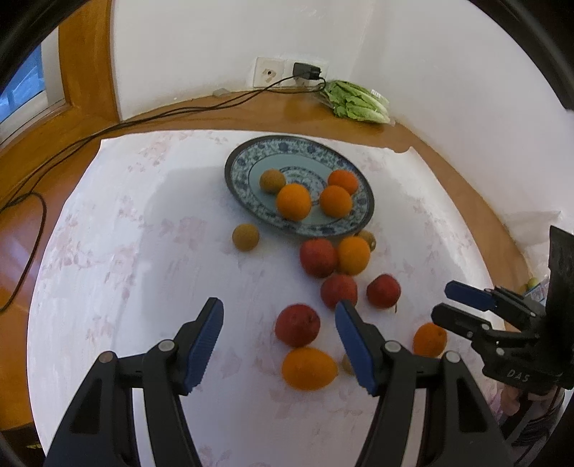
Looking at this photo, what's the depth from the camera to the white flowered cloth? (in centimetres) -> 17.0 centimeters
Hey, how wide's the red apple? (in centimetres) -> 3.2 centimeters
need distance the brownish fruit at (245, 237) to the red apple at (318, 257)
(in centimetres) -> 6.2 centimeters
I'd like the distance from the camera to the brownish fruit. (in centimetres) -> 18.0 centimeters
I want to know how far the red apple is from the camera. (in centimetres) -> 17.4 centimeters
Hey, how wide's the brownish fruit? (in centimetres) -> 2.3 centimeters
